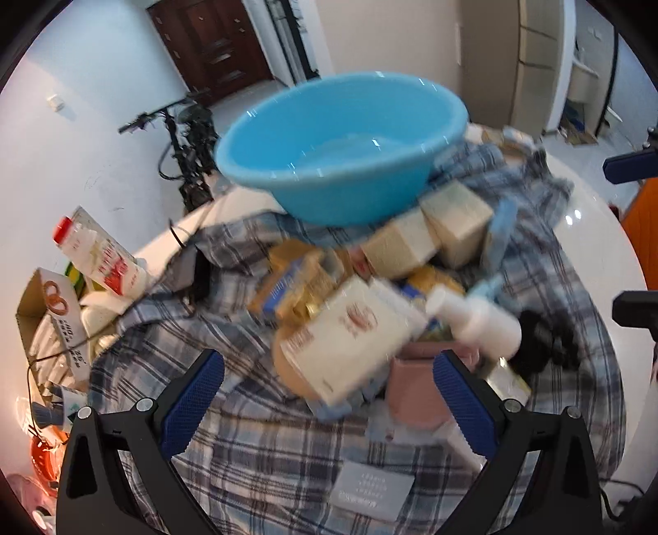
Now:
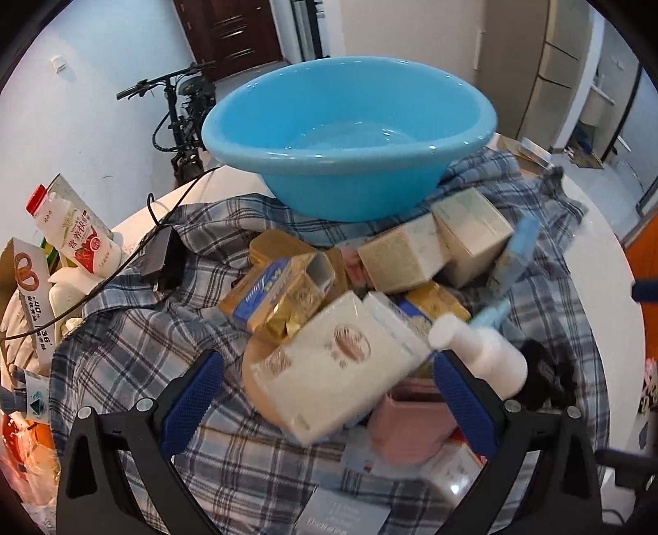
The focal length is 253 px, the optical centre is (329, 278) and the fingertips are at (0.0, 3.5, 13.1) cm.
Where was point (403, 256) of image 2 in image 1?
[399, 247]
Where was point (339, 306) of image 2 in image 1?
[348, 290]
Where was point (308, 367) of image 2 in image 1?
[327, 338]
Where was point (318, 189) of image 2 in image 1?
[322, 199]
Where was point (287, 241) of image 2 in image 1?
[301, 248]
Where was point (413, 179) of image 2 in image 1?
[403, 180]
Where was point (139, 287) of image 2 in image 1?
[169, 302]
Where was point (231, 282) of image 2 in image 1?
[255, 289]
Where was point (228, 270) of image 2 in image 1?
[251, 279]
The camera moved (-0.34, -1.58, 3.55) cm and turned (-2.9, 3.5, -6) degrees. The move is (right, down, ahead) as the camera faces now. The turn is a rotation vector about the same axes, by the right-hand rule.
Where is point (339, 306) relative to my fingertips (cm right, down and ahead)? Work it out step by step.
In image 1: (348, 290)
Lens distortion: small
Without the rotation = (348, 290) rotated by (2.9, -3.5, 6) degrees = (332, 278)
Parallax in y = 278 - 306 = -28 px
Pixels from centre = 278 - 278 = 0 px
Depth = (focal length * move down - pixels from centre * move ahead) / parallax = (253 * (-1.58) - 0 * 3.55) / (-28) = (-399.74 - 0) / (-28) = -399.74 / (-28) = 14.3 cm
Right of the camera = (x - centre x) * depth / focal length = (339 - 329) * 14.3 / 253 = 0.6 cm
Down from the camera = (y - centre y) * depth / focal length = (306 - 278) * 14.3 / 253 = 1.6 cm
Offset = (right, down, depth) - fingertips = (0.6, 1.6, 14.3) - (0.0, 3.5, 13.1) = (0.6, -1.9, 1.2) cm
Is that point where the fingertips would close? no
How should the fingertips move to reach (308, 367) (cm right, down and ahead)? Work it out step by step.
In image 1: (327, 338)
Lens distortion: small
Without the rotation = (327, 338) rotated by (2.9, -3.5, 6) degrees = (306, 323)
Parallax in y = 323 - 367 = -44 px
Pixels from centre = 323 - 278 = 45 px
Depth = (focal length * move down - pixels from centre * move ahead) / parallax = (253 * (-1.58) - 45 * 3.55) / (-44) = (-399.74 - 159.75) / (-44) = -559.49 / (-44) = 12.7 cm
Right of the camera ~ -1.1 cm
Down from the camera ~ 4.7 cm
Offset = (right, down, depth) - fingertips = (-1.1, 4.7, 12.7) - (0.0, 3.5, 13.1) = (-1.1, 1.2, -0.4) cm
Is that point where the fingertips would close? maybe
